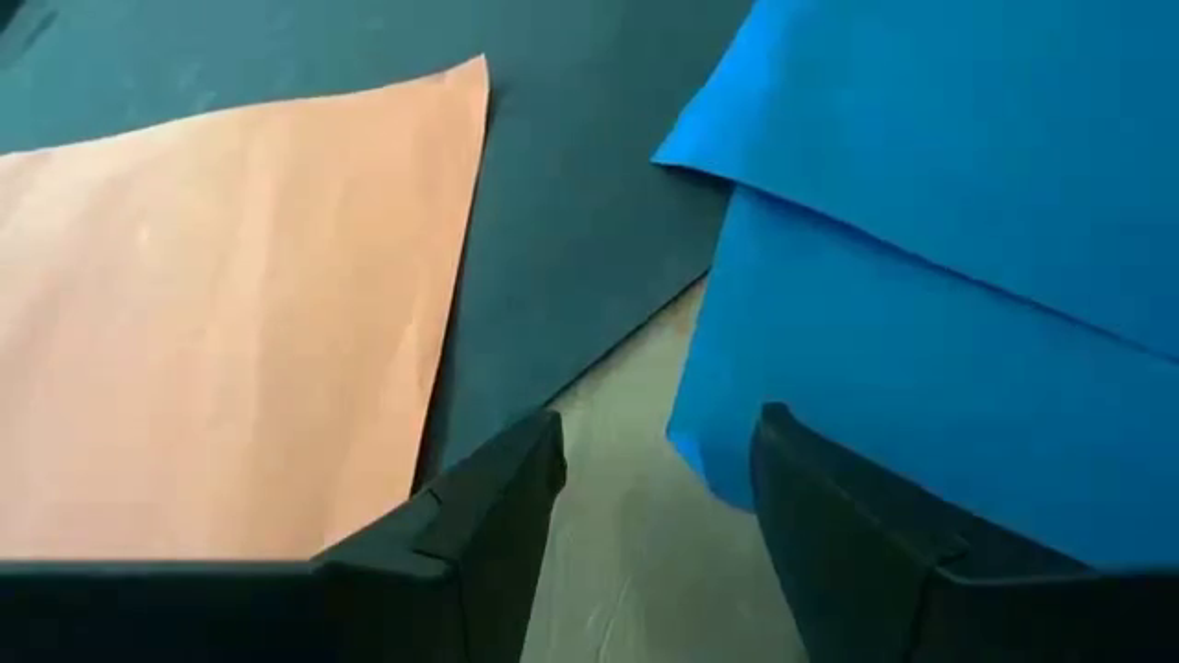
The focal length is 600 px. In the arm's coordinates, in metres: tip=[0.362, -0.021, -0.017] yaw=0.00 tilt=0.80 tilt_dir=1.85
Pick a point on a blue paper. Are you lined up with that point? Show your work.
Blue paper: at (739, 459)
Going straight down, the gripper lands at: (649, 441)
Gap right in the picture ~ 0.016 m
Gap up in the picture ~ -0.005 m
Picture right, in the arm's axes = (cos(yaw), sin(yaw)) = (cos(0.00), sin(0.00)) = (1.000, 0.000)
Picture up, in the arm's axes = (-sin(yaw), cos(yaw)) = (0.000, 1.000)
Move = gap right * picture right + gap up * picture up = 0.016 * (1.000, 0.000) + (-0.005) * (0.000, 1.000) = (0.016, -0.005) m
Goal = tip + move = (0.362, -0.021) + (0.016, -0.005) = (0.378, -0.026) m
Length of the move = sqrt(0.016**2 + (-0.005)**2) = 0.017 m
Lined up (within 0.02 m)? 0.017 < 0.02, so yes
